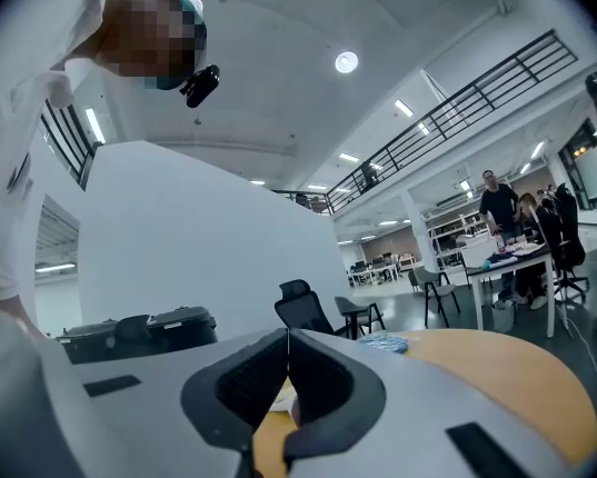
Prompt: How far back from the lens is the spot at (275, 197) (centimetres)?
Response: About 252.2 centimetres.

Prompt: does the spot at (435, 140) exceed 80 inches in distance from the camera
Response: Yes.

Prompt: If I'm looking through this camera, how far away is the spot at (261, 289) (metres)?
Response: About 1.913 metres.

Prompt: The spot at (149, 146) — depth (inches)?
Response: About 65.6 inches.

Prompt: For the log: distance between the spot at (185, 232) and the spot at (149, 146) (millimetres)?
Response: About 1443 millimetres.

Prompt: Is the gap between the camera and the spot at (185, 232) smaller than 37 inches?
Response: No.

